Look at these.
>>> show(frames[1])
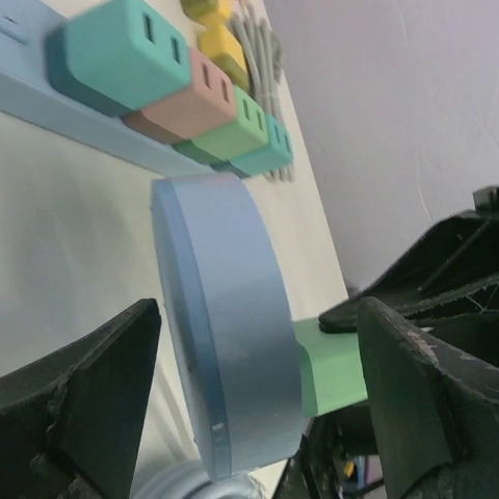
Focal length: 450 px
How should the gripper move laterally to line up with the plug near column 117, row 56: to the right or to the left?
left
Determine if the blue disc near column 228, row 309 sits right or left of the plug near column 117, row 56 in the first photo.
right
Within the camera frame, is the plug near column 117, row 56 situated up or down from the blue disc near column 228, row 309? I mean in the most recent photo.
up
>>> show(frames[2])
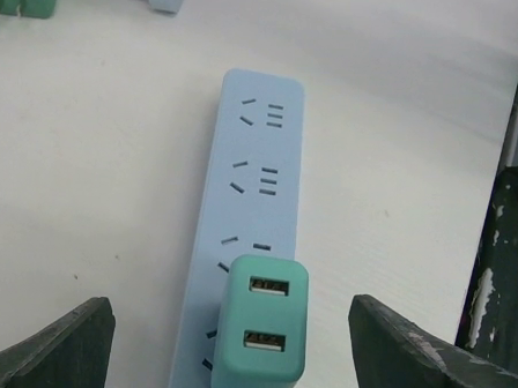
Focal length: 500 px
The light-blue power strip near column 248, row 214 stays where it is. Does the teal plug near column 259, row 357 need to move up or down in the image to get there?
up
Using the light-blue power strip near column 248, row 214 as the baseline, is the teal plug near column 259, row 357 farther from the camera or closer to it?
closer
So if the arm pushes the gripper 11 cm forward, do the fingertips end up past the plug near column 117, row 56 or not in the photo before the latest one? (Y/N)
Y
